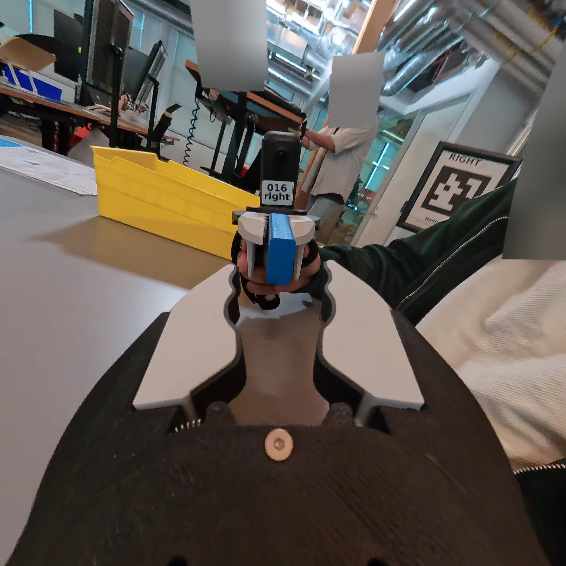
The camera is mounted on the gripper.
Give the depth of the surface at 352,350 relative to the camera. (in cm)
The depth is 7.6 cm.

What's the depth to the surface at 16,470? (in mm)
Close to 115 mm.

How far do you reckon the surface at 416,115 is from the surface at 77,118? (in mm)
About 4084 mm apart.

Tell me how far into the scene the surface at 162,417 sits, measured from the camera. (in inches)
Depth: 2.3 in.

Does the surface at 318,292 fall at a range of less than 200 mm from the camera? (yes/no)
No

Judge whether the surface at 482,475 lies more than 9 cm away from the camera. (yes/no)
No

